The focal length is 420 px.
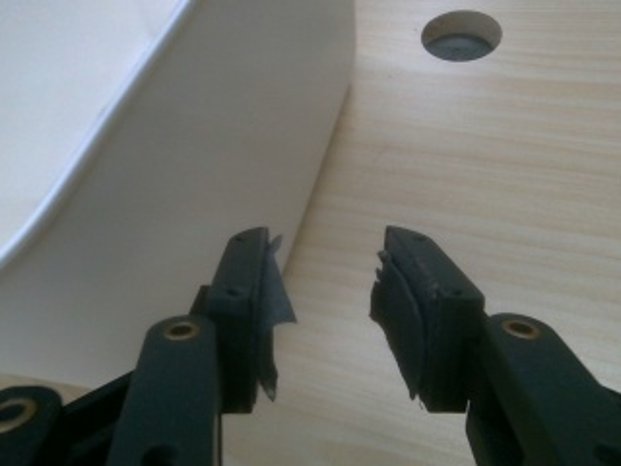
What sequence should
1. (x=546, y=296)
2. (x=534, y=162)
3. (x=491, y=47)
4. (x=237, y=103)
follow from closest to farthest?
(x=237, y=103) → (x=546, y=296) → (x=534, y=162) → (x=491, y=47)

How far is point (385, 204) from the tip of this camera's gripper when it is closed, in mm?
126

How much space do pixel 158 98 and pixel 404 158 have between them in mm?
175

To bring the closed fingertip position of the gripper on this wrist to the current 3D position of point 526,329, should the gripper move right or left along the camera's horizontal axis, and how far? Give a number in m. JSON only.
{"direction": "right", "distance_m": 0.032}

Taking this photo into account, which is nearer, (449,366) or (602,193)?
(449,366)

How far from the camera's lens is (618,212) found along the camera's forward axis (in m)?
0.21

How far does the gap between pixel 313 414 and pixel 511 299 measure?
0.342 ft

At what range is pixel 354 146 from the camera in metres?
0.25

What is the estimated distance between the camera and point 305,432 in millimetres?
184

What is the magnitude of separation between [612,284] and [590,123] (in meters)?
0.09

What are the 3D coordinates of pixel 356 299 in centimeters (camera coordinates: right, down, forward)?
(2.2, 3.3, 20.9)

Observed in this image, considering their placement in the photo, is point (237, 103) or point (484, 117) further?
point (484, 117)

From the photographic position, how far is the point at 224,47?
0.11 m

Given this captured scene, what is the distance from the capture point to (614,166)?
0.22m

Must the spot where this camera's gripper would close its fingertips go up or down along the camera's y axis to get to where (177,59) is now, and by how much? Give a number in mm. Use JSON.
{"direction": "up", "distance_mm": 46}

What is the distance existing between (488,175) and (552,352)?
18.2 cm

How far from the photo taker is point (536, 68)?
25.8 cm

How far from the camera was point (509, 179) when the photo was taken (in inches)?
8.94

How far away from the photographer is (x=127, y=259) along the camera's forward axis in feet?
0.32

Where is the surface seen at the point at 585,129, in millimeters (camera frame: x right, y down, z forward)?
(148, -56, 234)

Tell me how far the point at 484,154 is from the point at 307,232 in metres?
0.11

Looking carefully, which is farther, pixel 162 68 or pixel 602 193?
pixel 602 193

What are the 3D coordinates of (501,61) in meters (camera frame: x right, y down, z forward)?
(0.117, -0.106, 0.265)

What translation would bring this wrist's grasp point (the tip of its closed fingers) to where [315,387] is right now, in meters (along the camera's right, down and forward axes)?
(-0.001, 0.064, 0.080)

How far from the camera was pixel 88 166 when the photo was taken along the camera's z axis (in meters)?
0.08

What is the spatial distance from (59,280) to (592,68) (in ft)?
0.96

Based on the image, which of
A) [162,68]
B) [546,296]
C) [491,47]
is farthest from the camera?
[491,47]
